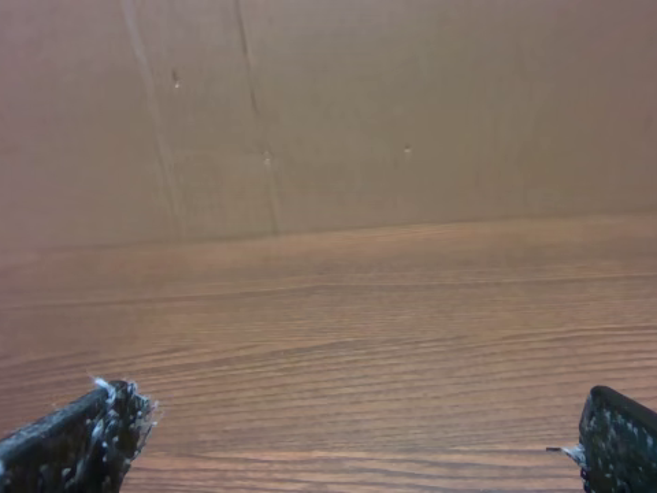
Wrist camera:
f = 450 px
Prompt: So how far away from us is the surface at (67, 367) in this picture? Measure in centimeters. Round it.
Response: 44 centimeters

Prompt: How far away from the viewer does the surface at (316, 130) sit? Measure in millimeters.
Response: 596 millimeters

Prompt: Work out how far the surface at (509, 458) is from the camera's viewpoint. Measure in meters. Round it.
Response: 0.28 meters

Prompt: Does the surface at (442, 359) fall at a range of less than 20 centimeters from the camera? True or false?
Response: false

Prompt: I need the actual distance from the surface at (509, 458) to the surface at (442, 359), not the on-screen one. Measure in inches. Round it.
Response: 4 inches

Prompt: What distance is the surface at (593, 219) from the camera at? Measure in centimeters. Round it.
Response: 57 centimeters

